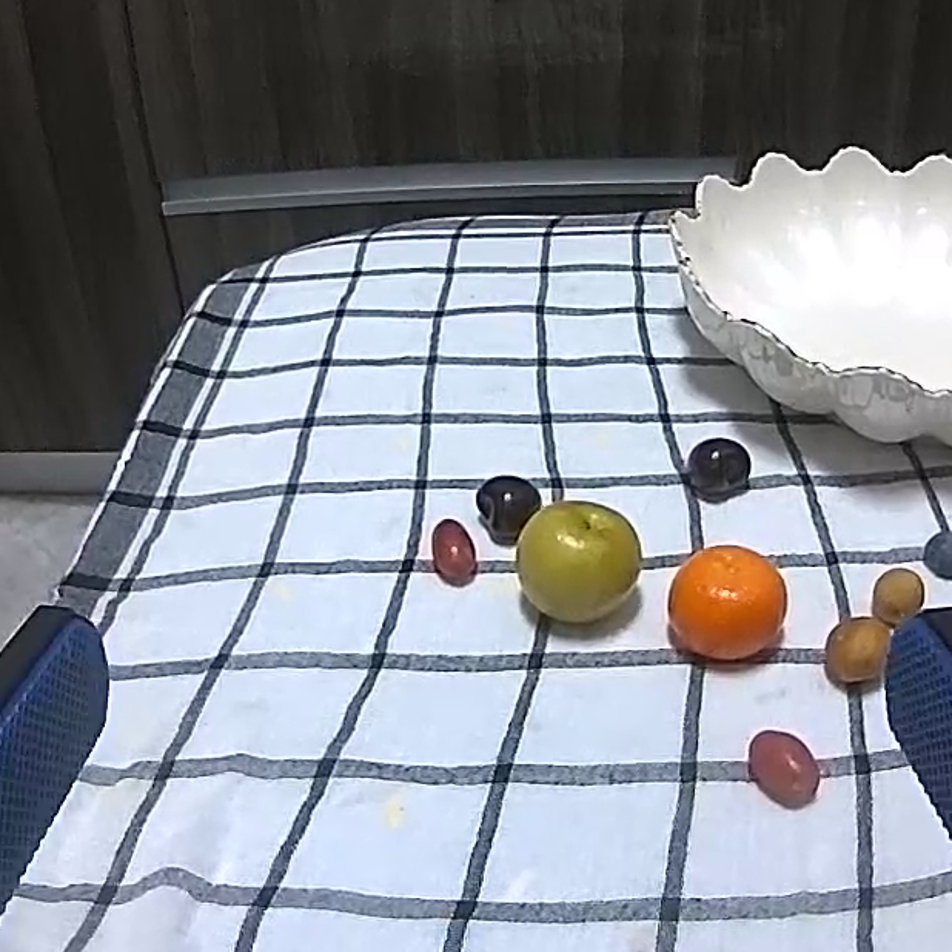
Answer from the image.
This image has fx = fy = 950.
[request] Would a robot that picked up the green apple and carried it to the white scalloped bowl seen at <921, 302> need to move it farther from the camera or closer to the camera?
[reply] farther
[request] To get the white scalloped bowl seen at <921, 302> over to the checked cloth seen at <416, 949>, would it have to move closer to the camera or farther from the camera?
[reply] closer
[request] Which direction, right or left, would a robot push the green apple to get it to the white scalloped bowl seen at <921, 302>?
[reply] right
